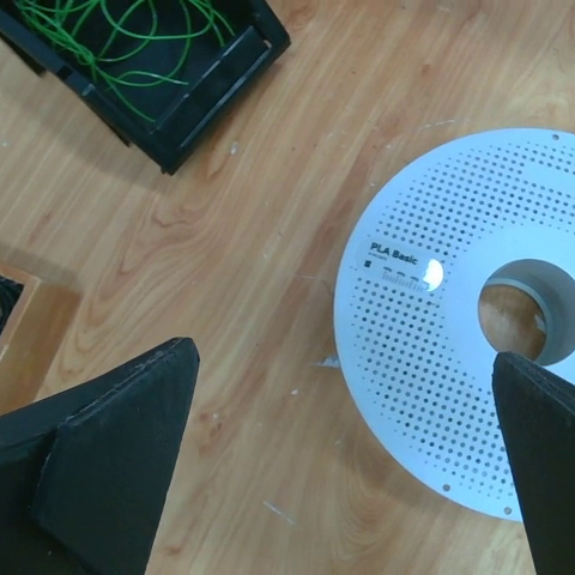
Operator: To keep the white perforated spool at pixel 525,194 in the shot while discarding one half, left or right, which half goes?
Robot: Left.
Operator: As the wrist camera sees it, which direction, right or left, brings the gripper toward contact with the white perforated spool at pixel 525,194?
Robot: Right.
